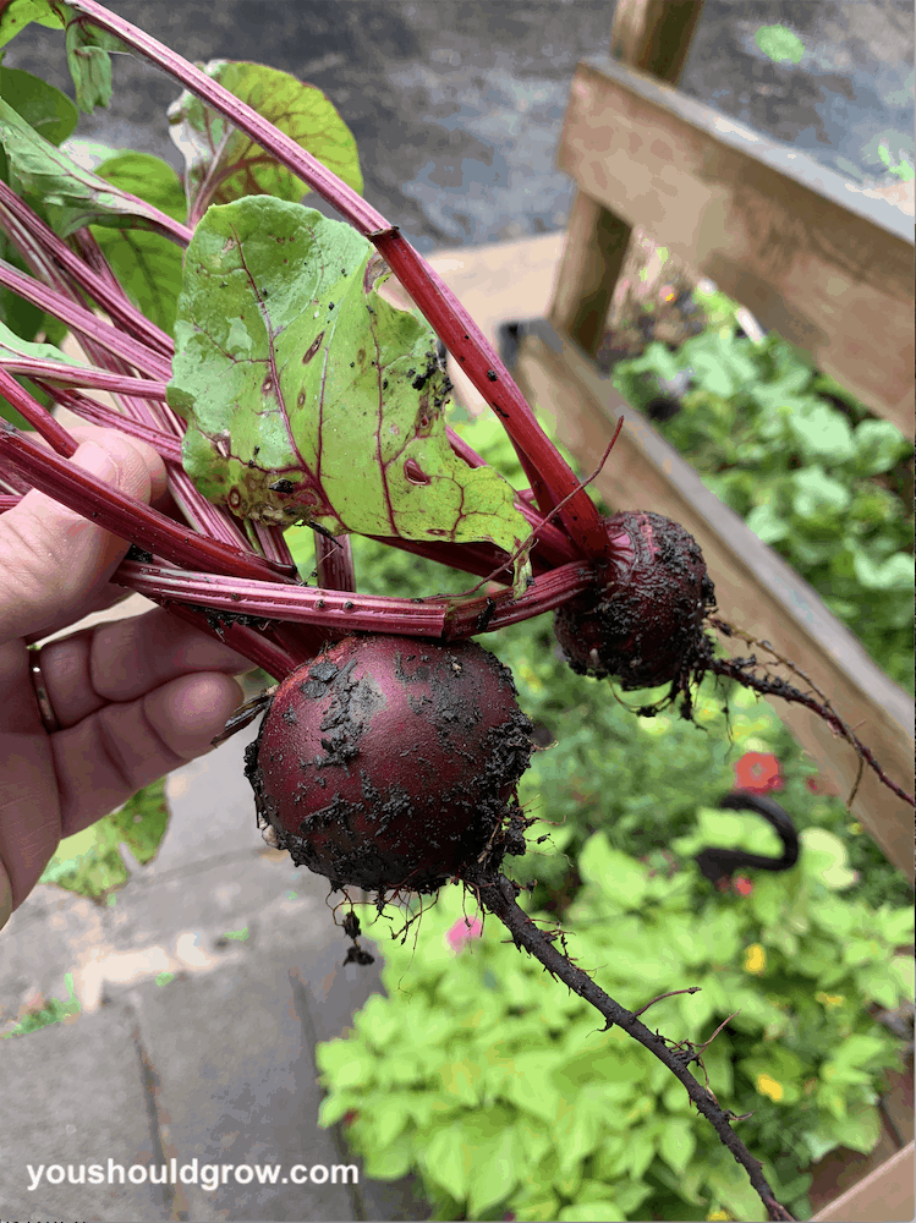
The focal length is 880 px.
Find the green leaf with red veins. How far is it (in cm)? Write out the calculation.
Position in the image: (318, 387)
Edge pixels: (197, 229), (516, 581)
Apparent span = √((516 − 197)² + (581 − 229)²) = 475 px
Actual span ≈ 9.2 cm
Depth = focal length × actual span / apparent span = 880 × 9.2 / 475 = 17.0 cm
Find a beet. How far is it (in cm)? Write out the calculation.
Position in the image: (393, 762)
Edge pixels: (256, 801), (530, 723)
Apparent span = √((530 − 256)² + (801 − 723)²) = 285 px
Actual span ≈ 6.1 cm
Depth = focal length × actual span / apparent span = 880 × 6.1 / 285 = 18.8 cm
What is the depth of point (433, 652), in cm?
19.2
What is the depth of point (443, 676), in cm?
19.0
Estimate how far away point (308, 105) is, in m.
0.236
